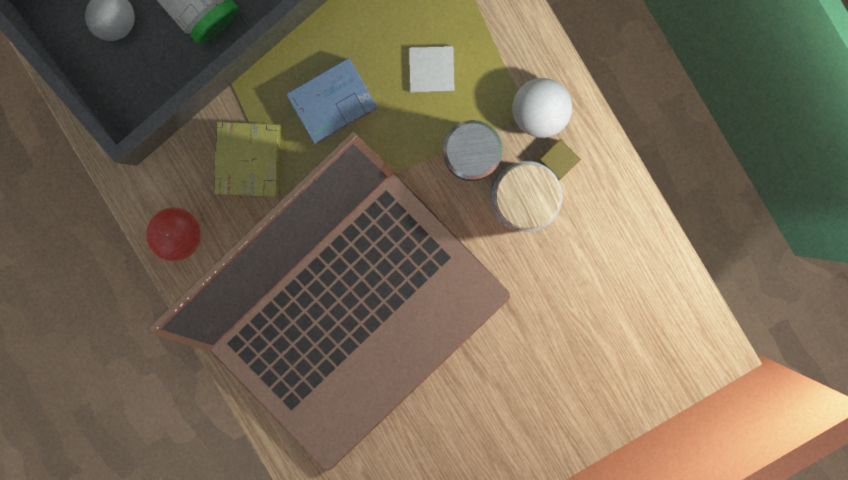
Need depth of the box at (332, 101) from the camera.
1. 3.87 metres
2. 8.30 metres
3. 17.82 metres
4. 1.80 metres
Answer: 4
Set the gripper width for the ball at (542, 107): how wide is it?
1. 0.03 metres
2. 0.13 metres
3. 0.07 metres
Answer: 3
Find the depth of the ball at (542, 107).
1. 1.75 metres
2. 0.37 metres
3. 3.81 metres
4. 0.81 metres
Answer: 1
